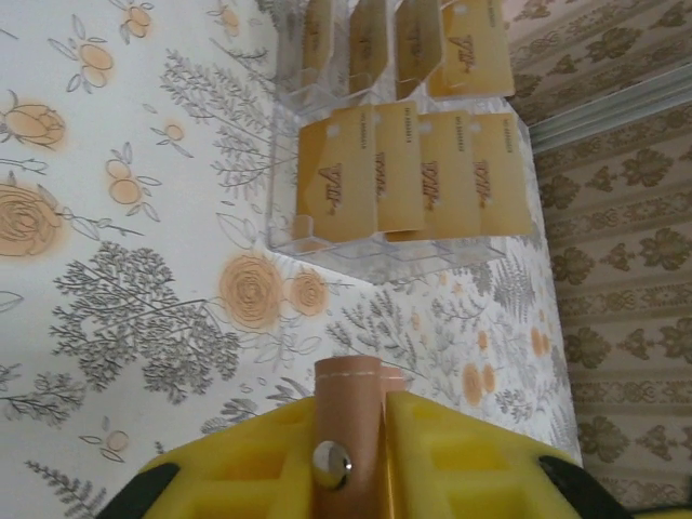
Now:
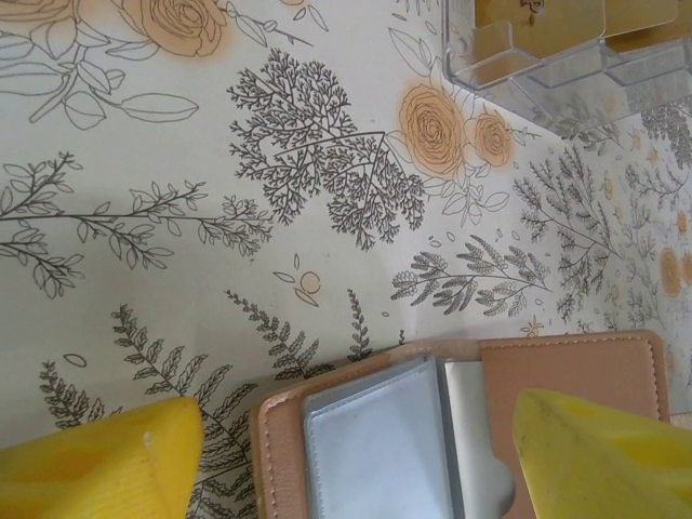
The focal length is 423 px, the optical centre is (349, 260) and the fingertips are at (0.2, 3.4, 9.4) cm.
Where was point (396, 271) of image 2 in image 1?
[205, 419]
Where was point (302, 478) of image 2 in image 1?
out of view
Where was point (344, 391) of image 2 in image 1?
out of view
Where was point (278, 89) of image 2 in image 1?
[105, 274]
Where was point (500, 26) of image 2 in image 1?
[305, 218]
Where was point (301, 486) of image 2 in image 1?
out of view
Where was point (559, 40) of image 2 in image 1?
[348, 232]
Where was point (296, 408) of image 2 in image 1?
out of view
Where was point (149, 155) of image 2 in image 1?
out of view
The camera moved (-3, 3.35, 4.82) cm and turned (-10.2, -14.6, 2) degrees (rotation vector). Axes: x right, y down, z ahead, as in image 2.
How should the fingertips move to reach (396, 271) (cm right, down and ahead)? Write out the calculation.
Same point in image 1: (205, 419)
Lens distortion: small
Corrected for the turn = (205, 419) rotated by (10.2, 14.6, -2) degrees = (326, 335)
Shift in x = 326 - 396 = -70 px
Pixels from centre = 326 - 349 = -23 px
Depth = (focal length * move right - pixels from centre * move ahead) / shift = (423 * (-3) - (-23) * 4.82) / (-70) = (-1269 - (-110.86)) / (-70) = -1158.14 / (-70) = 16.5 cm
Right of the camera = (x - centre x) * depth / focal length = (396 - 349) * 16.5 / 423 = 1.8 cm
Down from the camera = (y - centre y) * depth / focal length = (271 - 260) * 16.5 / 423 = 0.4 cm
Offset = (right, down, depth) - fingertips = (1.8, 0.4, 16.5) - (0.2, 3.4, 9.4) = (1.6, -3.0, 7.1) cm
Between the fingers? no
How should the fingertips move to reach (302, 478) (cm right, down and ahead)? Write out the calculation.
Same point in image 1: out of view, so can't triangulate
Depth by eye ~ 11.0 cm
Right of the camera = (x - centre x) * depth / focal length = (302 - 349) * 11.0 / 423 = -1.2 cm
Down from the camera = (y - centre y) * depth / focal length = (478 - 260) * 11.0 / 423 = 5.7 cm
Offset = (right, down, depth) - fingertips = (-1.2, 5.7, 11.0) - (0.2, 3.4, 9.4) = (-1.4, 2.3, 1.6) cm
Between the fingers? no
